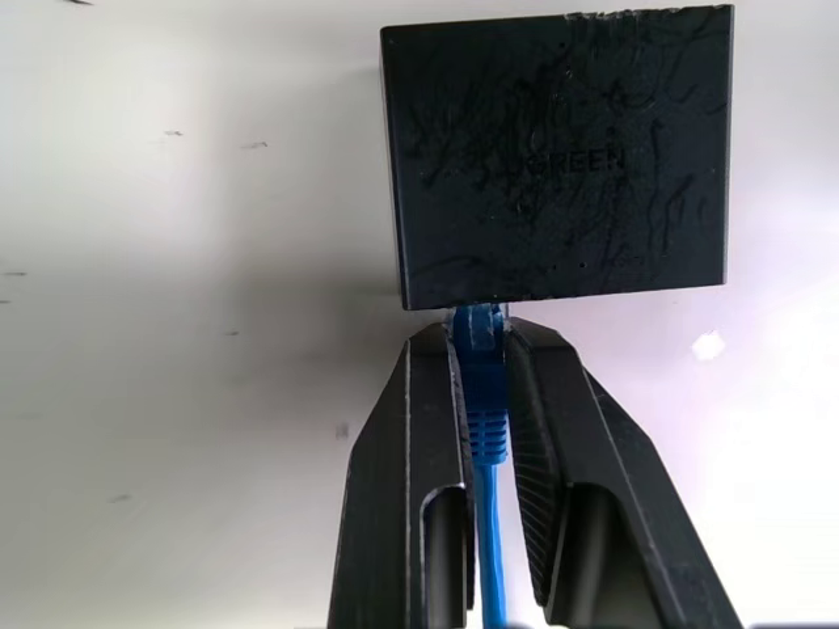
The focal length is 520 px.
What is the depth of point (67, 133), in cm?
9.0
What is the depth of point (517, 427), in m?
0.078
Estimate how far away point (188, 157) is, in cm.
9.2
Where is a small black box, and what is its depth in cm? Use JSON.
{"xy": [556, 151], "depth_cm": 7.1}
